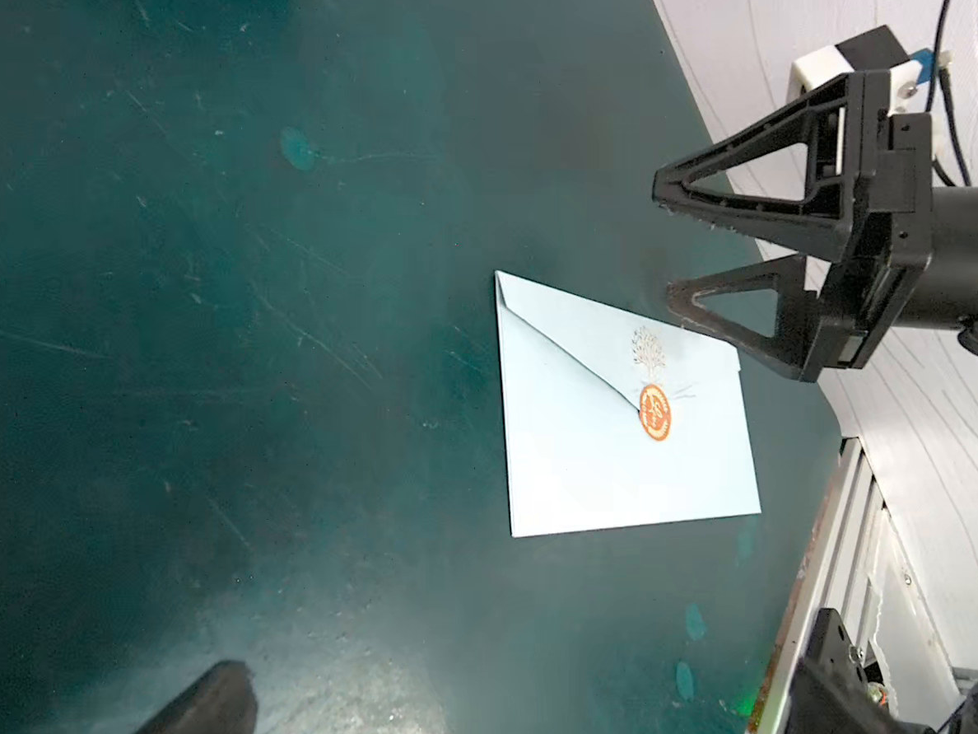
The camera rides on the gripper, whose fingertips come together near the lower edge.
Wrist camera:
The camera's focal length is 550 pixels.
1. How far does the TCP still need to travel forward to reach the level of the round orange seal at (652, 401) in inches? Leave out the unit.
8.3
2. How far does the TCP still need to travel forward to reach the level of the envelope at (630, 449) in inches? Leave out the unit.
7.1
3. What left-right shift would put the TCP in line with the envelope at (630, 449) in inches?
2.1 to the right
4. Estimate how far the round orange seal at (652, 401) sits to the left or right of the gripper tips. Answer in inches.
2.8 to the right
